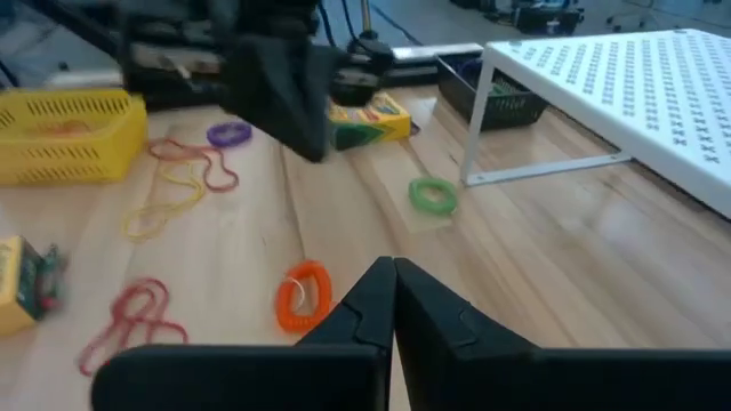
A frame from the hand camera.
What's nearer the camera in this picture, the spot at x=94, y=277 or the spot at x=255, y=155?
Answer: the spot at x=94, y=277
The spot at x=153, y=70 or the spot at x=392, y=129: which one is farther away from the camera?
Answer: the spot at x=392, y=129
Please compare the spot at x=145, y=207 and the spot at x=593, y=30 and say which is nearer to the camera.
Answer: the spot at x=145, y=207
What depth would a depth sensor at the camera report for the spot at x=296, y=125?
Answer: 216 millimeters
Give the 3D distance separating the spot at x=94, y=277 and the spot at x=392, y=129.
Answer: 323 millimeters
need distance the spot at x=255, y=155 to the spot at x=145, y=207
Answer: 124 millimeters
